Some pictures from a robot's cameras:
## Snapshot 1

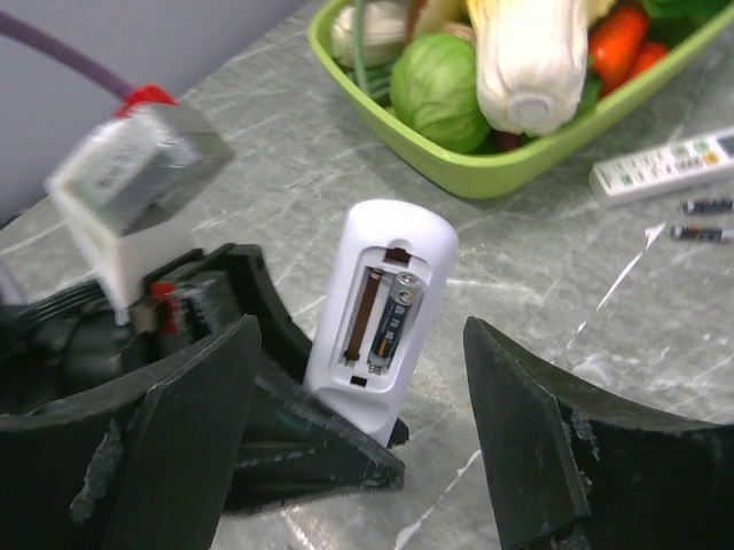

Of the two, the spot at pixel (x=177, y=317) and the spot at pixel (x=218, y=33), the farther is the spot at pixel (x=218, y=33).
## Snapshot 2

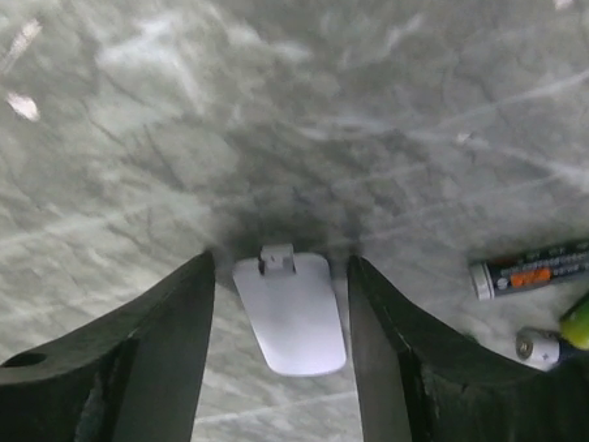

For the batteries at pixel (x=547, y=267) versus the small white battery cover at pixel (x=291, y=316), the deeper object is the small white battery cover.
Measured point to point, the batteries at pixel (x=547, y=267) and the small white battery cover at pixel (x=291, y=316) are 75 mm apart.
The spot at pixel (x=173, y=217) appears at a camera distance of 141 mm.
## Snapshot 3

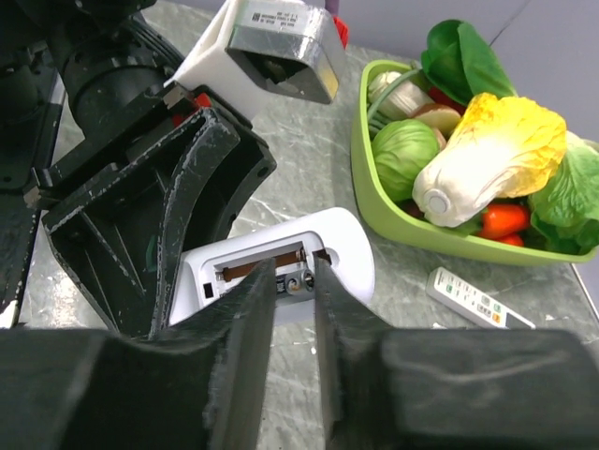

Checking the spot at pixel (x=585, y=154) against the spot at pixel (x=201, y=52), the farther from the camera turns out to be the spot at pixel (x=585, y=154).
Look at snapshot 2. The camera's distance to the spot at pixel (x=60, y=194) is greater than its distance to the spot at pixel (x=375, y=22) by 32 mm.
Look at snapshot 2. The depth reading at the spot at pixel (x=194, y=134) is 124 mm.
